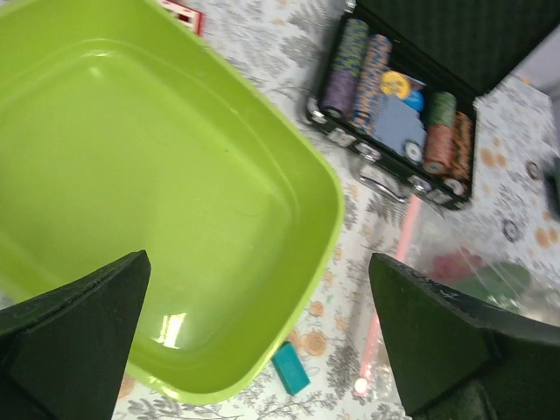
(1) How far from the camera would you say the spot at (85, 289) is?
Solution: 9.9 cm
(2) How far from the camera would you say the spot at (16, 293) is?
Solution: 25.1 cm
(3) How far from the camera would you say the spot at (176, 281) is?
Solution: 38.0 cm
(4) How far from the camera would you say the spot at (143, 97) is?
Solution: 41.5 cm
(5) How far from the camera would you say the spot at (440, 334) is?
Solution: 9.2 cm
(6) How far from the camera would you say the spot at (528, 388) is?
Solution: 6.2 cm
